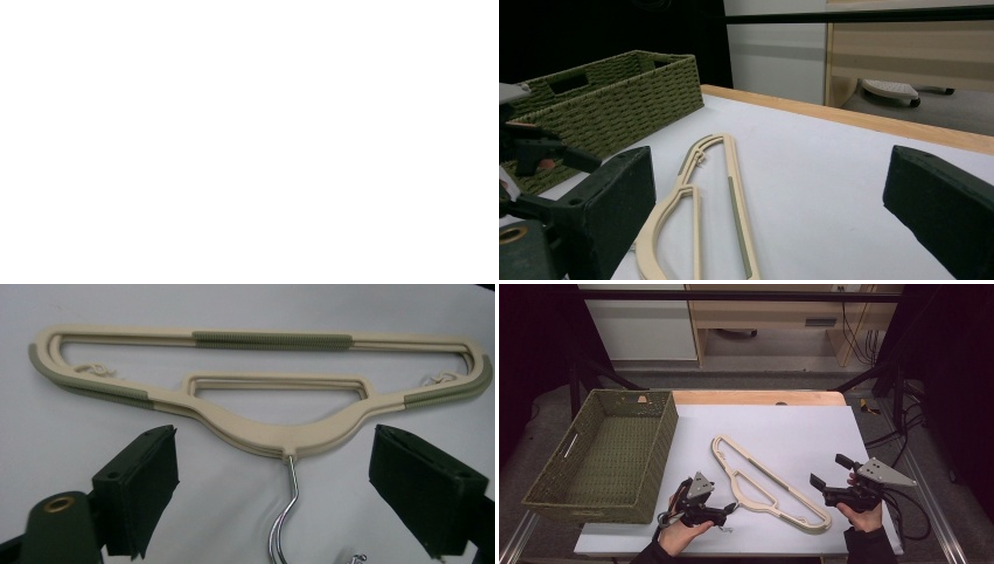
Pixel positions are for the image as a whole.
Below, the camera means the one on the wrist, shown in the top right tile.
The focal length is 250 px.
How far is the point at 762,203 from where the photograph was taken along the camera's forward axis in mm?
328

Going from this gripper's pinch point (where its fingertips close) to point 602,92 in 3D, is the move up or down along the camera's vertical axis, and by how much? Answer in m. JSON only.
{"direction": "up", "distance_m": 0.087}

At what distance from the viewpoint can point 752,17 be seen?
52.26 inches

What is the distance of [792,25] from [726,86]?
0.604 meters

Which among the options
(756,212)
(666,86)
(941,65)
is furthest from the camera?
(941,65)

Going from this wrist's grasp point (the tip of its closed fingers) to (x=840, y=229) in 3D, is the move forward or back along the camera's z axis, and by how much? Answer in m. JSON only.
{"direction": "forward", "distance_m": 0.168}

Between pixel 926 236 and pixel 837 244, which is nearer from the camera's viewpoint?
pixel 926 236

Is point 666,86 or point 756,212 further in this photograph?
point 666,86

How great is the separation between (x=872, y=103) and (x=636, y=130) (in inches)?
69.58

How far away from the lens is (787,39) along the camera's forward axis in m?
1.538

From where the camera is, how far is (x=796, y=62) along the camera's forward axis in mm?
1581

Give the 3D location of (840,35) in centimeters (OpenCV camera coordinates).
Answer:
(52.1, -57.6, 139.4)

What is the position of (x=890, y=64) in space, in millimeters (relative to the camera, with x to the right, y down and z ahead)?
(756, -393, 1319)

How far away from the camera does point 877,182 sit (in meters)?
0.334

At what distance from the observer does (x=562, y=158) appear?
0.283 m

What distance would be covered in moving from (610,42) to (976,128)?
1960 millimetres

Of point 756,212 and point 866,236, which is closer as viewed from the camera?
point 866,236

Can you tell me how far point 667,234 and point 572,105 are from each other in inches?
10.59

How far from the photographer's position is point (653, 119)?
0.519m

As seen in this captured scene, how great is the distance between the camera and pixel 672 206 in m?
0.334

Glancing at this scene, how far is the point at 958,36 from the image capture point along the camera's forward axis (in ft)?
3.600

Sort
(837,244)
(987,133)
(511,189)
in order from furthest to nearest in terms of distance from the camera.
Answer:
1. (987,133)
2. (837,244)
3. (511,189)

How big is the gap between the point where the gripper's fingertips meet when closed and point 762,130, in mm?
375

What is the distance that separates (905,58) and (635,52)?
125.5 centimetres

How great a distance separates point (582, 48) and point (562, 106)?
2.651 ft

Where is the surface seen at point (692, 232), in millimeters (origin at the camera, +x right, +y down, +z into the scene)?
(-64, 111, 301)

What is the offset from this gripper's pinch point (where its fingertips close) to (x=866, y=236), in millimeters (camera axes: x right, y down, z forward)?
(119, 97, 157)
